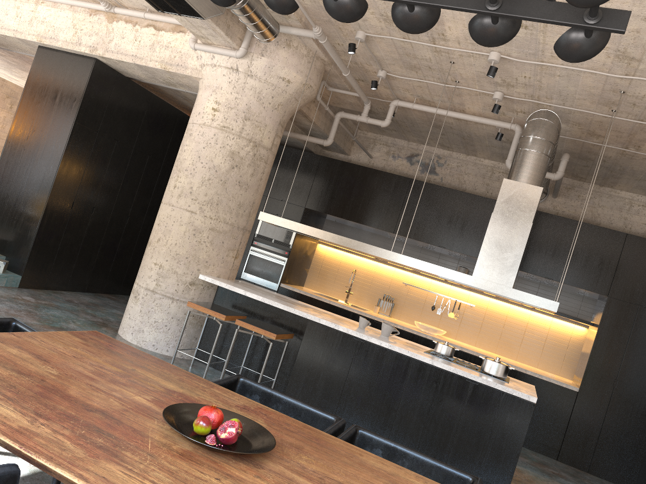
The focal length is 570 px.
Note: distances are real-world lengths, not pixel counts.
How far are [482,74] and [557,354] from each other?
452 cm

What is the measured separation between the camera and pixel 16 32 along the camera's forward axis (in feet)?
24.3

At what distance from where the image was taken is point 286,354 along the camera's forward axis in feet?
19.6

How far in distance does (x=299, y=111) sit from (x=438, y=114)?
6.25 ft

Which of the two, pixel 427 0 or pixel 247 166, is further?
pixel 247 166

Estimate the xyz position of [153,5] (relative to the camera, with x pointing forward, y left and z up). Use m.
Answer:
(4.62, 1.38, 1.93)

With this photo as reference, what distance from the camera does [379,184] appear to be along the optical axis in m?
8.41

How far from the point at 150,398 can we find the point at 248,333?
128 inches

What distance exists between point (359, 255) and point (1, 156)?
537cm

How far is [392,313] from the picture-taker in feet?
29.9

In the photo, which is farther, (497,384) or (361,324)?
(361,324)

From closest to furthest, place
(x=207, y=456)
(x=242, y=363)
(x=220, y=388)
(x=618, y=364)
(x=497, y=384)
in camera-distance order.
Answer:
(x=207, y=456)
(x=220, y=388)
(x=497, y=384)
(x=242, y=363)
(x=618, y=364)

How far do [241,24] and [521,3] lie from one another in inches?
174

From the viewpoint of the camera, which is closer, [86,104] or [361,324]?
[361,324]

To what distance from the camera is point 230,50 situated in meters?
5.86

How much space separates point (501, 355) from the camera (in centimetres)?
849

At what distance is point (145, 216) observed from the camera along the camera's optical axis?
882cm

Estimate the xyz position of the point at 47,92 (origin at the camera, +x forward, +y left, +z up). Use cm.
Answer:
(727, 353, 192)

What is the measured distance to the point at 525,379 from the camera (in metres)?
7.41

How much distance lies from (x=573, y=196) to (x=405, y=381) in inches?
191

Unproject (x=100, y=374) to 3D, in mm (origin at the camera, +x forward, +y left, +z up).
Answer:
(2411, 945, -562)

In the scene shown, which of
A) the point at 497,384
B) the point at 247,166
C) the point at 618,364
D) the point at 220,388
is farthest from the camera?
the point at 618,364

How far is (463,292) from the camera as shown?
879 cm
